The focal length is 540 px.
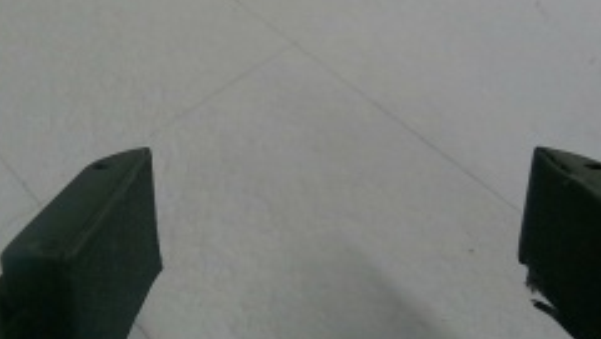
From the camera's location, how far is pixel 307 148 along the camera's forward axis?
0.157 m

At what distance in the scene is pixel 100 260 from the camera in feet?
0.239

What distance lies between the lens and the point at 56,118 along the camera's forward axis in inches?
6.09

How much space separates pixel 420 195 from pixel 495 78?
0.057 metres

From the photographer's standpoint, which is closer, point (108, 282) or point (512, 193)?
point (108, 282)

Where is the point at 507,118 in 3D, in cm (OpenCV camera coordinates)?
(6.5, -1.6, 17.2)

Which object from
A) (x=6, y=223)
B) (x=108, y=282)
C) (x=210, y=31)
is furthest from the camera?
(x=210, y=31)

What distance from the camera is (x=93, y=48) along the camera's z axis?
0.171m

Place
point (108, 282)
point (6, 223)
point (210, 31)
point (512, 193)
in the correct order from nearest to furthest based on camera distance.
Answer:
point (108, 282), point (6, 223), point (512, 193), point (210, 31)

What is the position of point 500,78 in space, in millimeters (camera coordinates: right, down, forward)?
(67, -31, 182)

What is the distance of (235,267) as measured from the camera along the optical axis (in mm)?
135

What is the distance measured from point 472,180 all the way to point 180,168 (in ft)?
0.272

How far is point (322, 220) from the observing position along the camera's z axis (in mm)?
145

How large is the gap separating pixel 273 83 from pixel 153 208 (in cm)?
8.2

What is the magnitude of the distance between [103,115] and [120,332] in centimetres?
9.0

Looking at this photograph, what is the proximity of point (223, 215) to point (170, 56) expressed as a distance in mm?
61

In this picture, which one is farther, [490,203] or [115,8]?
[115,8]

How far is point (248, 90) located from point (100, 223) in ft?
0.329

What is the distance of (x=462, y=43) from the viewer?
0.189 metres

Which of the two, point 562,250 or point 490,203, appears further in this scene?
point 490,203

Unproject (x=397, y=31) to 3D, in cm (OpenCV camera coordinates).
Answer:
(3.4, -4.9, 19.0)

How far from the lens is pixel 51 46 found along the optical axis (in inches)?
6.70

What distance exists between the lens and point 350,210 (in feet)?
0.482
